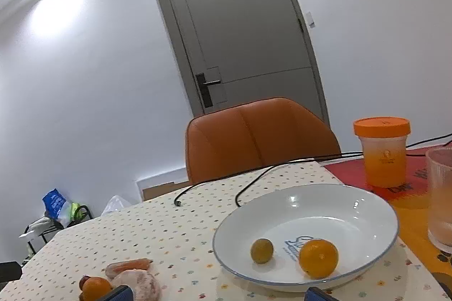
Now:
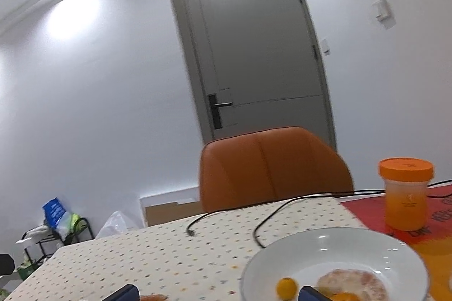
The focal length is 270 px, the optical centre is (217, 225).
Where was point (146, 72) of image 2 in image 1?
[133, 58]
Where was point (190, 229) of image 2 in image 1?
[177, 201]
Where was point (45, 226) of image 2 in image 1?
[46, 217]
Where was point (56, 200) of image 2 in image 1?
[55, 190]
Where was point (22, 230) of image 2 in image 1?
[24, 224]
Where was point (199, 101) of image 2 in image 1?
[188, 82]
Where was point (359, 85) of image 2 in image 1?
[346, 55]
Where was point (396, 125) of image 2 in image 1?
[384, 91]
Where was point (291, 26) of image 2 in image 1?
[274, 1]
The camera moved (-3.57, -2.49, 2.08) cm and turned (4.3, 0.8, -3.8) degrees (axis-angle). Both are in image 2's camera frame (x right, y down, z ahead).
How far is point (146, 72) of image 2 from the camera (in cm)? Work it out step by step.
Match in image 1: (133, 58)
Lens distortion: too large to triangulate
Estimated depth ≈ 155.7 cm
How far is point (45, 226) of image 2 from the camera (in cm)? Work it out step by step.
Match in image 1: (46, 217)
Lens distortion: too large to triangulate
Estimated depth ≈ 183.3 cm
